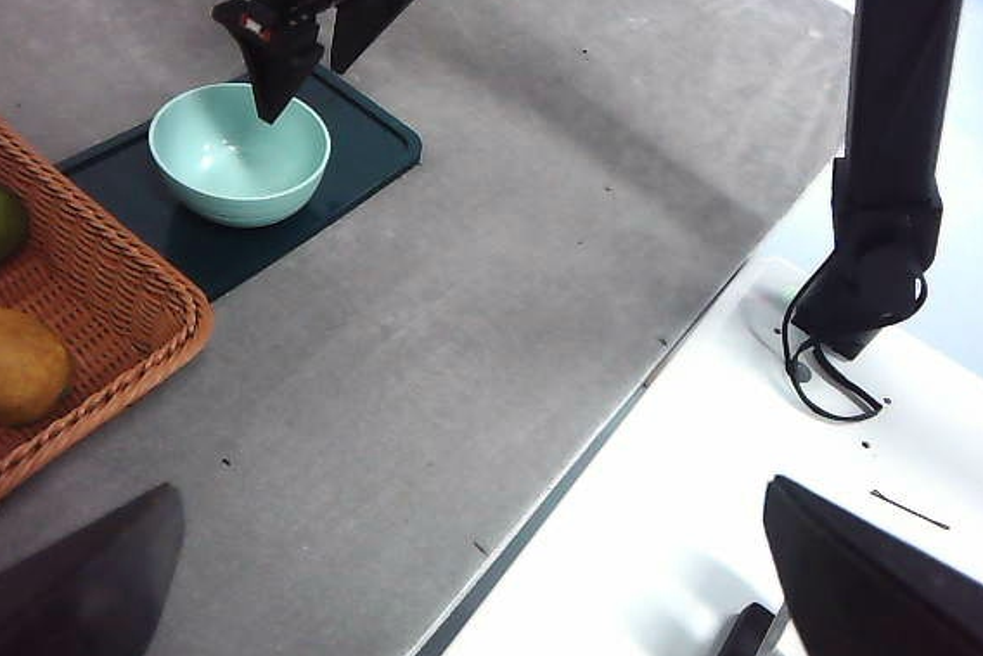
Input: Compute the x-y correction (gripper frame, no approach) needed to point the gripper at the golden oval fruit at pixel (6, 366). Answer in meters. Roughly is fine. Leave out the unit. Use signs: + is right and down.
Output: -0.25, 0.10
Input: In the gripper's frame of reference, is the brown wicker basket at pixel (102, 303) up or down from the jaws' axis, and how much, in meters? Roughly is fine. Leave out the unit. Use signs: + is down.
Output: 0.10
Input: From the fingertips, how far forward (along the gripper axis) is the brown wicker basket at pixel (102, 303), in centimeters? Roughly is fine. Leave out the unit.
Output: 36
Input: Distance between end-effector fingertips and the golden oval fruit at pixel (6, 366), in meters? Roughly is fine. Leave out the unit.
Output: 0.39
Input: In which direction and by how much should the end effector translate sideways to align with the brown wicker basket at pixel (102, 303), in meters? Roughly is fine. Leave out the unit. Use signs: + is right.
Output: -0.23
